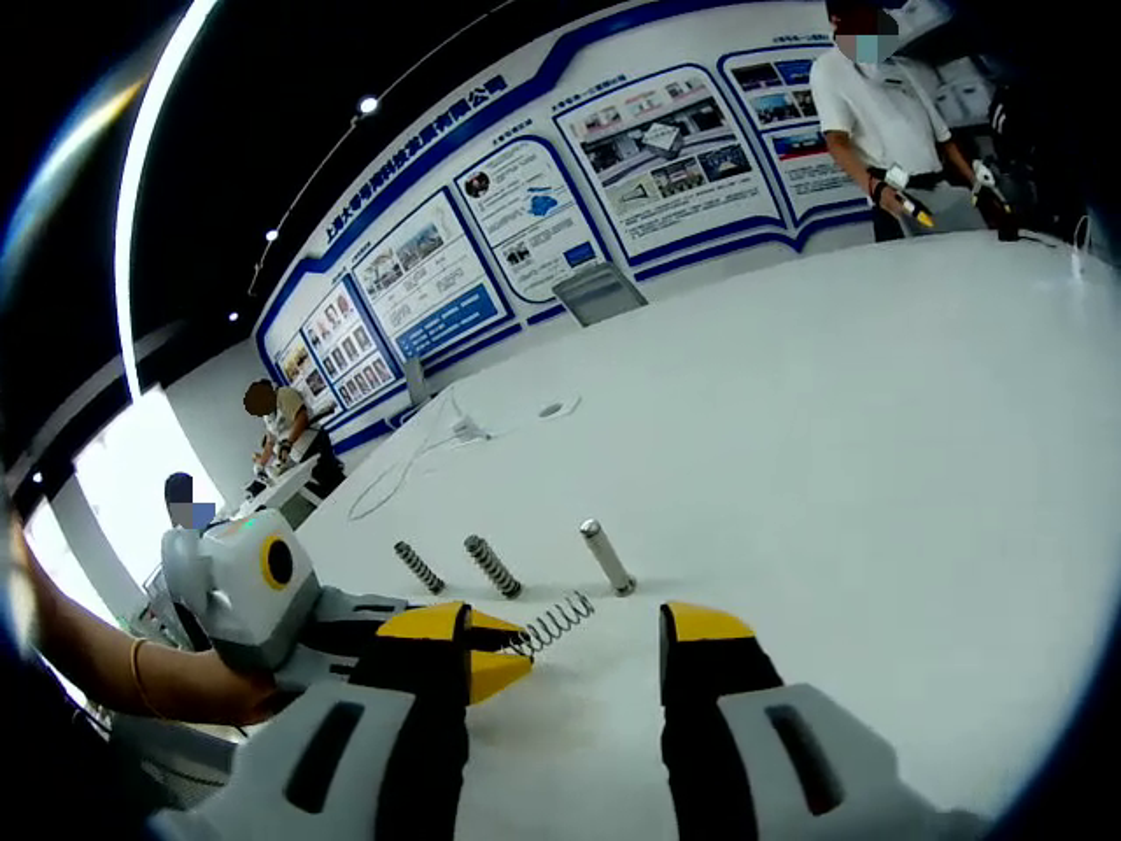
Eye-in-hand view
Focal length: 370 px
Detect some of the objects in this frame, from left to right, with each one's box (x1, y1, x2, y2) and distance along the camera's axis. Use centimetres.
1. information poster board: [275, 335, 338, 415], 342.6 cm
2. information poster board: [303, 279, 398, 410], 305.8 cm
3. information poster board: [352, 189, 510, 359], 244.0 cm
4. information poster board: [455, 138, 606, 303], 199.5 cm
5. grey laptop: [552, 263, 648, 328], 154.4 cm
6. information poster board: [553, 65, 785, 265], 155.7 cm
7. metal pin: [580, 519, 636, 596], 19.6 cm

